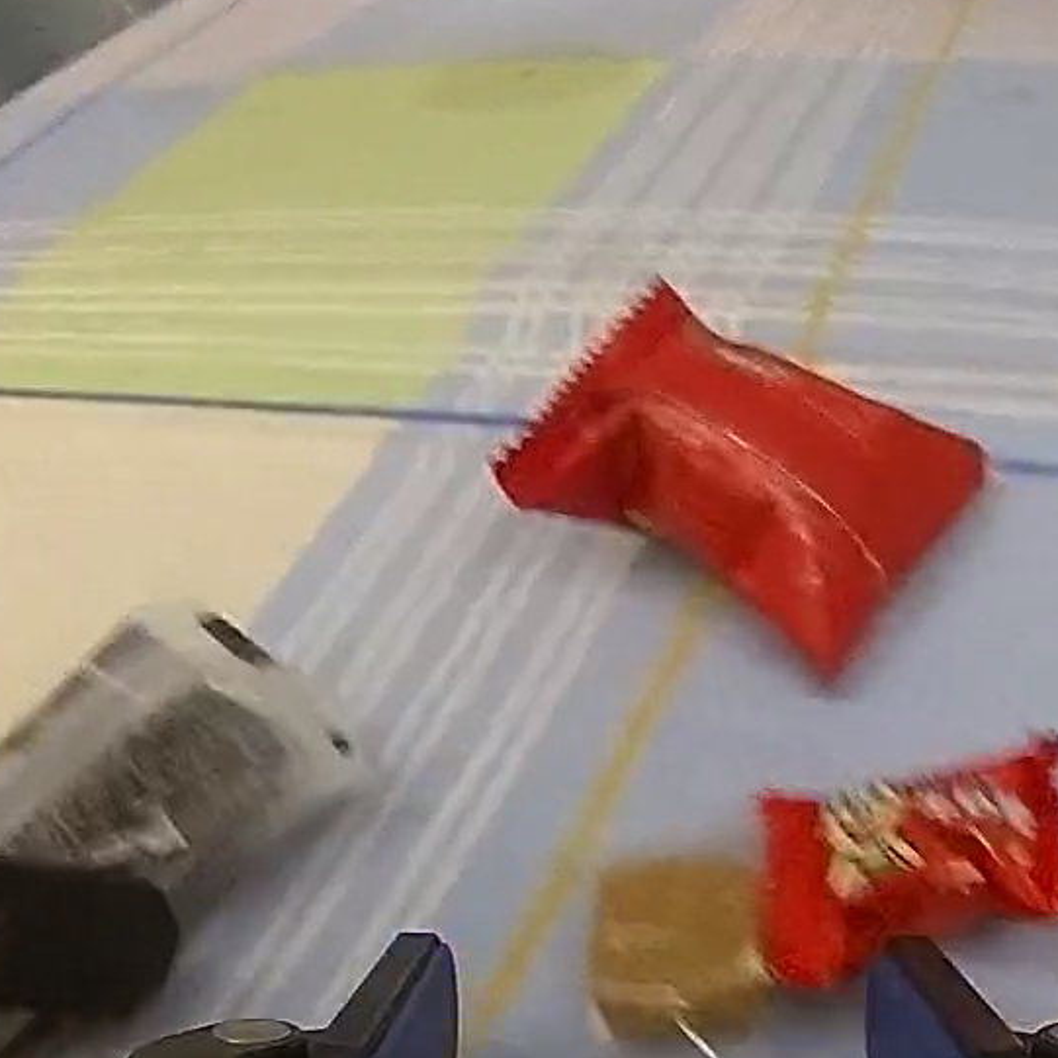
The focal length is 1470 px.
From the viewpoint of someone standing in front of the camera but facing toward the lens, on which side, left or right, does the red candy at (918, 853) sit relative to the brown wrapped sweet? Left
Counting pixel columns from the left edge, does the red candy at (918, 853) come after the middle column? Yes
